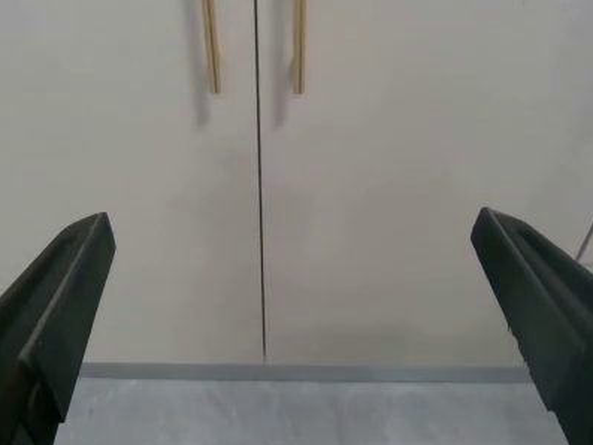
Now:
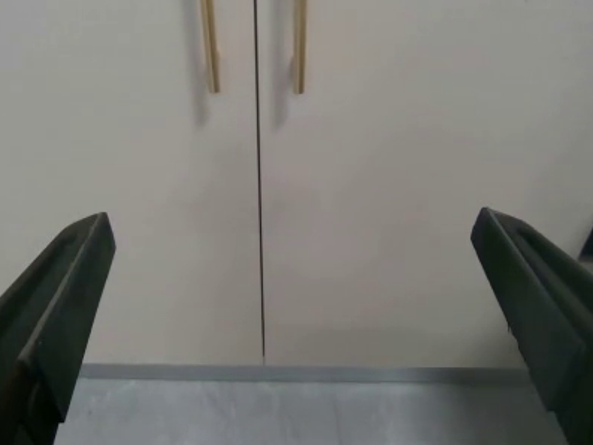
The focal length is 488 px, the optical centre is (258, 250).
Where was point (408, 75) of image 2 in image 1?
[408, 75]
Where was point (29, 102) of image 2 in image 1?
[31, 102]
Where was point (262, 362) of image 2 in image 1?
[263, 361]
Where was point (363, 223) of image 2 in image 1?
[363, 223]
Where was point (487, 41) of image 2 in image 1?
[486, 41]
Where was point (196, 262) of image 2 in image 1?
[197, 261]
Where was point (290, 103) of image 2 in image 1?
[290, 104]
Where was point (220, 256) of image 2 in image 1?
[221, 255]
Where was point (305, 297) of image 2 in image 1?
[306, 297]
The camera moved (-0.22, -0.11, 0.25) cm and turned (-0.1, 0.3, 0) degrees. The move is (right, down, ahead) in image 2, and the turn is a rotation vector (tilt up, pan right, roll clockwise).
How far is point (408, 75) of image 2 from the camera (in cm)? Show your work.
In image 1: (408, 75)
Lens distortion: small
With the camera's turn undone = (408, 75) rotated by (0.1, -0.3, 0) degrees = (405, 74)
Shift in x = 405 − 408 = -3 px, too small to triangulate
Depth ≈ 47.6 cm
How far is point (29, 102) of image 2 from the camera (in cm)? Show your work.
In image 1: (31, 102)
Lens distortion: small
With the camera's turn undone = (31, 102) rotated by (0.1, -0.3, 0) degrees = (28, 101)
Shift in x = 28 − 29 = -1 px, too small to triangulate
Depth ≈ 50.7 cm
